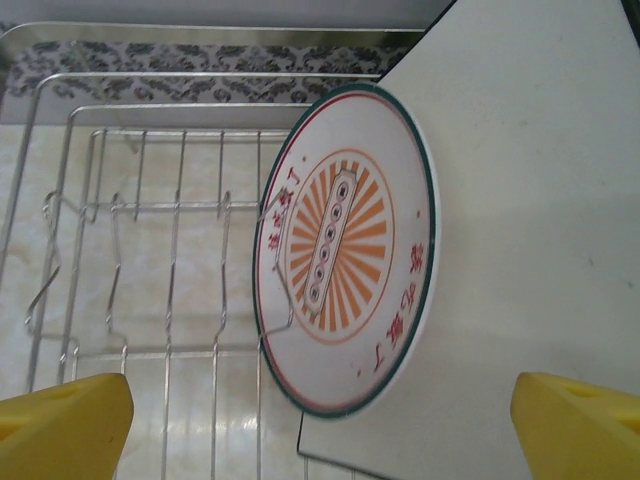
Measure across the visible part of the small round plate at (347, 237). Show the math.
True size: about 16.6 cm
Edges: (336, 416), (355, 84)
Size in pixels = sqrt((355 - 336)^2 + (416 - 84)^2) = 333 px
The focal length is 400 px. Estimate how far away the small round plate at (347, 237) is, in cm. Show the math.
Depth = focal length * true size / size in pixels = 400 * 16.6 / 333 = 19.9 cm
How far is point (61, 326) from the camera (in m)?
0.289
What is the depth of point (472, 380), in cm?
15.0
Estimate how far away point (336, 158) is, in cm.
22.4
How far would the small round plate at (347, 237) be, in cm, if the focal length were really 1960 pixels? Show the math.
Depth = focal length * true size / size in pixels = 1960 * 16.6 / 333 = 97.7 cm
